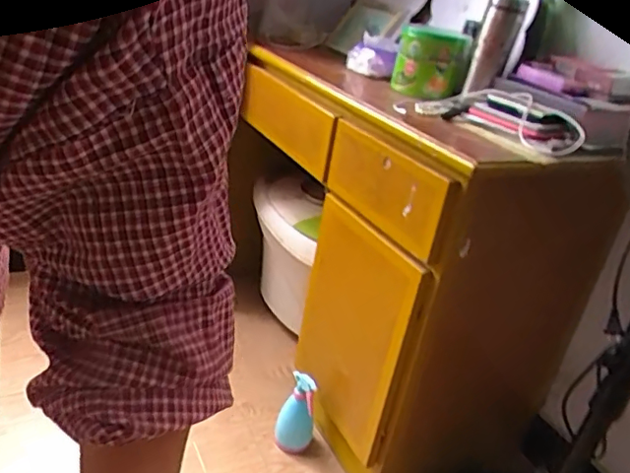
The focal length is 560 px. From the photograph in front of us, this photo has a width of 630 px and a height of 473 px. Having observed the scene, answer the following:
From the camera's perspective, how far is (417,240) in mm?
912

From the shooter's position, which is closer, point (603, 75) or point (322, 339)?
point (603, 75)

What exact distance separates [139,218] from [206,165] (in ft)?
0.149

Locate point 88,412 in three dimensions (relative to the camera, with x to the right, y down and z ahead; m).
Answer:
(-0.127, 0.099, 0.315)

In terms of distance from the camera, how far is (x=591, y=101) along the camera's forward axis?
3.294 feet

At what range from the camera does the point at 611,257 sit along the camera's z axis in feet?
3.299

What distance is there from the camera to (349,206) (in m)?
1.069

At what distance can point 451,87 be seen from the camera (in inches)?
44.92

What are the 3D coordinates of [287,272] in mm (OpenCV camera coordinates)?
(-75, 100, 1558)

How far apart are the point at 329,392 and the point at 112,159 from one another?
1.033 metres

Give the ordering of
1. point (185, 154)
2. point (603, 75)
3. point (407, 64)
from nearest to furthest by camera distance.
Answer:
point (185, 154)
point (603, 75)
point (407, 64)

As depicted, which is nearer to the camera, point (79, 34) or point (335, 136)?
point (79, 34)

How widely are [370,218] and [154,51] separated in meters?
0.808

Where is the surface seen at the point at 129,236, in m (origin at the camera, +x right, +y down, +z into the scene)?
(-0.096, 0.000, 0.290)

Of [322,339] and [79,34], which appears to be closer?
[79,34]

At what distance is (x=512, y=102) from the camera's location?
99.0 cm

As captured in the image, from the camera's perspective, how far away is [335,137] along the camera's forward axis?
3.619 ft

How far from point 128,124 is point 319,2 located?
1.439 m

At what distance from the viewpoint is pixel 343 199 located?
109.2 cm

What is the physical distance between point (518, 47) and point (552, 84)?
0.128 metres

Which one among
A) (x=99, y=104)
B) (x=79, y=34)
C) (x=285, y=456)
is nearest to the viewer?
(x=79, y=34)

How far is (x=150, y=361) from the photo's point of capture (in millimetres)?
337

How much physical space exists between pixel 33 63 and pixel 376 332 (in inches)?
35.26
